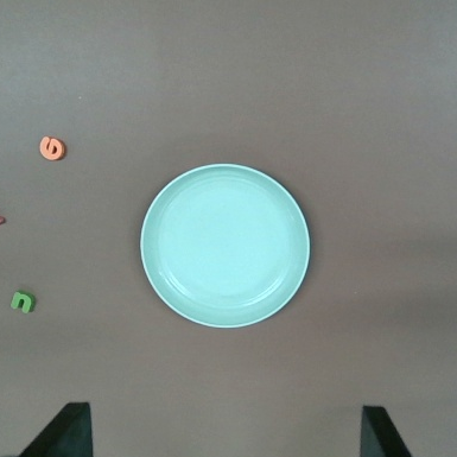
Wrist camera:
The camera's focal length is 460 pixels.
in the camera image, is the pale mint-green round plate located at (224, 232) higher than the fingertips yes
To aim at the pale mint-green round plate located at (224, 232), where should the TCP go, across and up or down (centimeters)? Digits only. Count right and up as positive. (-3, +3)
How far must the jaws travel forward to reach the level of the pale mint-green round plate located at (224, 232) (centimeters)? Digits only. 40
